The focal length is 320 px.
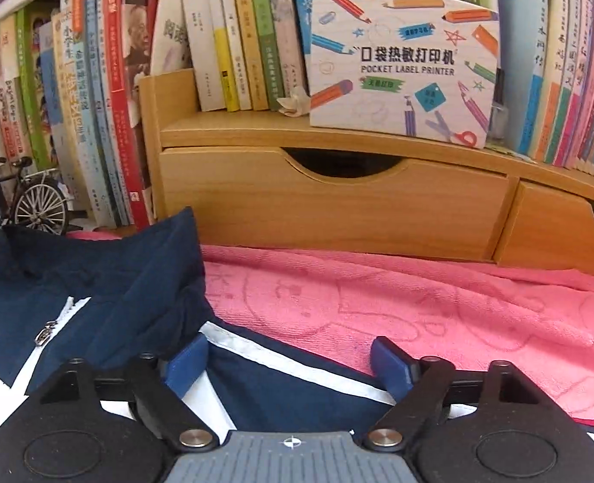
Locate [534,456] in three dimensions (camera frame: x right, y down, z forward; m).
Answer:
(0.046, 0.040, 0.038)

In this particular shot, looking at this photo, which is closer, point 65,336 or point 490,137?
point 65,336

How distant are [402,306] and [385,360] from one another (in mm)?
65

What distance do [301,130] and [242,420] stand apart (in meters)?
0.153

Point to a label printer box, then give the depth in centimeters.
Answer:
[401, 64], 15.7 centimeters

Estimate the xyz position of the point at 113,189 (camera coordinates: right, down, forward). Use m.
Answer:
(-0.149, -0.045, 0.232)

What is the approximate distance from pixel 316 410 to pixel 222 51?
0.783 ft

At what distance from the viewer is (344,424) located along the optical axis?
10.6 cm

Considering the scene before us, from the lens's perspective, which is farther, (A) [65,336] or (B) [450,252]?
(B) [450,252]

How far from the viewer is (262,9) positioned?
0.191 m

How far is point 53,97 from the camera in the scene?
7.87 inches

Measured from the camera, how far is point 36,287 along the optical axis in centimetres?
16.5

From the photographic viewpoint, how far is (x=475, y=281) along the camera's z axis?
18.5cm

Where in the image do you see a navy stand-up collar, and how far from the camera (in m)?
(82,280), 0.164 m

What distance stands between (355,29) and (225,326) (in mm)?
173

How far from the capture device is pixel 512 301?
0.174 m

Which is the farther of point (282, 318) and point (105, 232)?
point (105, 232)

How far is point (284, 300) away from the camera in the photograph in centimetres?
17.8

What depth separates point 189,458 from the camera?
0.047 metres
